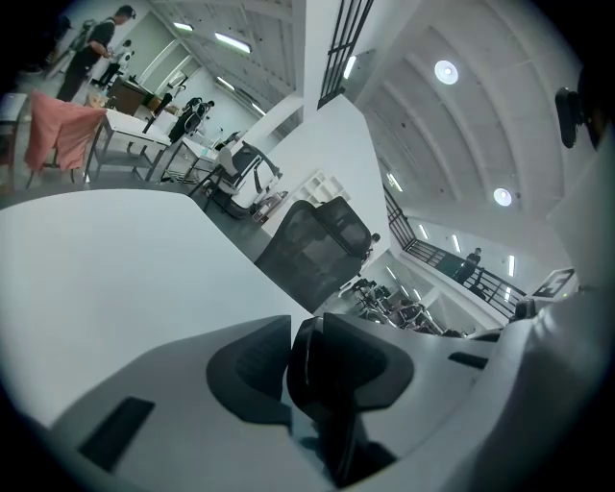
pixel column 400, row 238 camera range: 565.4 cm
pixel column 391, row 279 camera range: 553.7 cm
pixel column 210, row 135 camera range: 483.7 cm
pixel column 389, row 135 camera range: 505.5 cm
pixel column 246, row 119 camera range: 486.2 cm
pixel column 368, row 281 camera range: 549.7 cm
